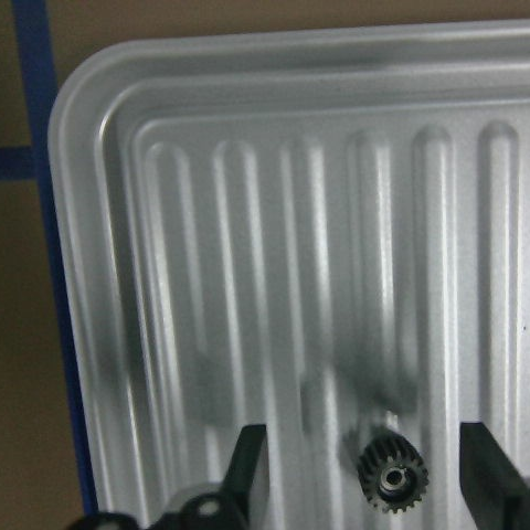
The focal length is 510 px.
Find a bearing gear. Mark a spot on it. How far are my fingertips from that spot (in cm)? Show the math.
Where the fingertips would meet: pixel (362, 449), depth ≈ 16.0 cm
Bearing gear: pixel (392, 472), depth ≈ 16.6 cm
Ahead = object depth - fingertip depth = 16.6 - 16.0 = 0.6 cm
Right of the fingertips ≈ 1.0 cm
Down from the fingertips ≈ 0.9 cm
Straight-line distance = √(ahead² + right² + down²) = √(0.6² + 1.0² + 0.9²) = 1.5 cm
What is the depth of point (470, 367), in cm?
16.8
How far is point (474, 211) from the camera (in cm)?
16.0
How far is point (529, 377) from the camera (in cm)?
16.9
